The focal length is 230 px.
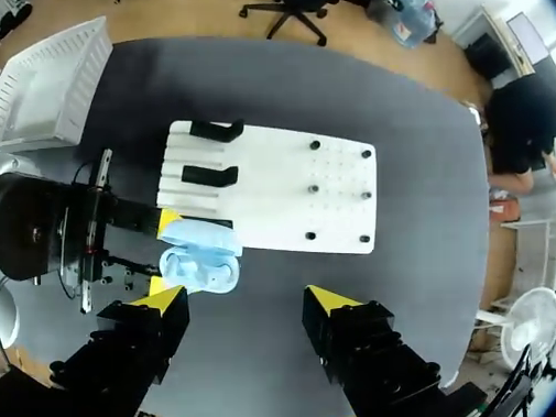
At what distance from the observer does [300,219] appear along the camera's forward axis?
11.67 inches

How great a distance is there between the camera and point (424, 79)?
1328mm

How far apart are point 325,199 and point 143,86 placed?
32.7 centimetres

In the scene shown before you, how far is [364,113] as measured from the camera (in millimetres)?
336

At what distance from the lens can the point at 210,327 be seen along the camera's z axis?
272 mm

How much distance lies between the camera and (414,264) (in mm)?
327

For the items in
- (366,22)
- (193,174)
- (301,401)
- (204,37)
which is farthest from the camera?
(366,22)

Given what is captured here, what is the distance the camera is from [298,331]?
0.289 metres

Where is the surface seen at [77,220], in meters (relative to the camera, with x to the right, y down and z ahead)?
(-0.141, 0.009, 0.120)

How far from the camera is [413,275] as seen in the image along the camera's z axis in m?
0.325

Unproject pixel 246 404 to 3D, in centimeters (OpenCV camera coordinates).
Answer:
(-3.9, 30.7, 26.6)

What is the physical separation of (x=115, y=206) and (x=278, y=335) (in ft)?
0.845

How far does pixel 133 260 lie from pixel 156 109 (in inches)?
8.64

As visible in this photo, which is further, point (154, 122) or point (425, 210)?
point (425, 210)

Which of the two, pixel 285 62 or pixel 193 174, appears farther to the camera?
pixel 285 62

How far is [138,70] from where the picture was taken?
11.30 inches

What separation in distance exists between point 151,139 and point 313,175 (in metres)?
0.230

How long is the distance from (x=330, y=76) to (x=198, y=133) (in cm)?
23.5

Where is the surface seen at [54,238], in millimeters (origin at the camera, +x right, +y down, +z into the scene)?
(-155, 22, 106)

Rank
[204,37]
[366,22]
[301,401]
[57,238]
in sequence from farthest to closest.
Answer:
[366,22]
[204,37]
[301,401]
[57,238]

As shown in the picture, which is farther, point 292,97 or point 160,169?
point 292,97

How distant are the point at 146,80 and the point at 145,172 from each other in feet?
0.522

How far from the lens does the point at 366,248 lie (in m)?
0.308
